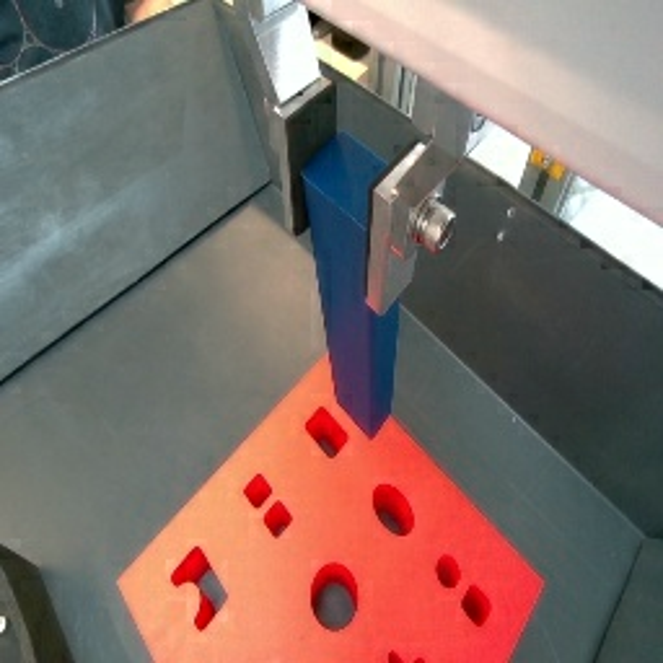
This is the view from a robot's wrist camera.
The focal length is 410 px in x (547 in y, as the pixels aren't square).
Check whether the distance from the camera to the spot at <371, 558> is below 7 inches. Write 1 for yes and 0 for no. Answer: 0
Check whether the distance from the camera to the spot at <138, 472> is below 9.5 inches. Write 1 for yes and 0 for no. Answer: 0
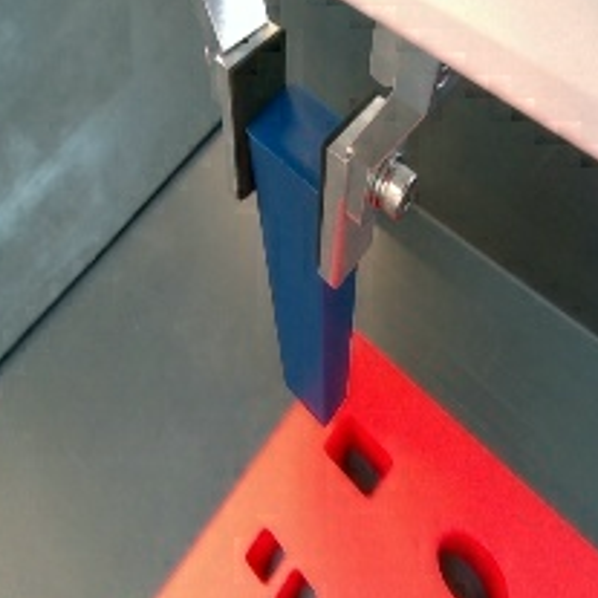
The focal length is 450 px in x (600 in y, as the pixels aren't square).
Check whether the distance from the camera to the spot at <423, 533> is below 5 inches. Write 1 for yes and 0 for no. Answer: 0
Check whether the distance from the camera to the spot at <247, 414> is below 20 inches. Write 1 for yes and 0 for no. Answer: 1
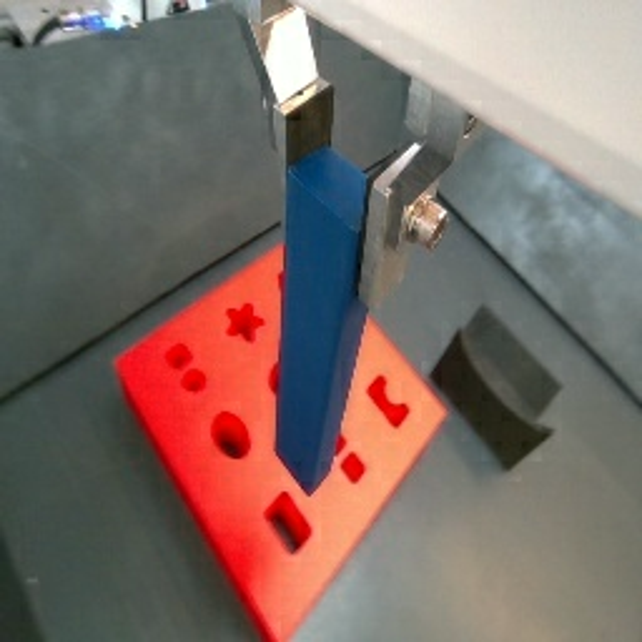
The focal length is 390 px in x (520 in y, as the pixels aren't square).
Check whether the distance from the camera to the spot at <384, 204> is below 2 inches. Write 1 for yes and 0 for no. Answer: 0
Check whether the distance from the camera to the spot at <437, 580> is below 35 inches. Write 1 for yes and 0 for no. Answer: 1
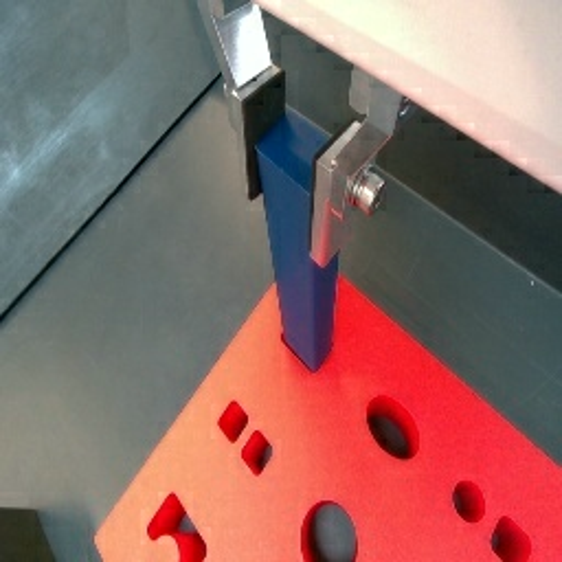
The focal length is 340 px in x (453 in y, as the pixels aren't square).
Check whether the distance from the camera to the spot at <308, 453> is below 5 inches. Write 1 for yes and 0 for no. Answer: 0
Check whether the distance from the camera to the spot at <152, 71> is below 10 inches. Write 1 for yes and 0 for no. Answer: 0
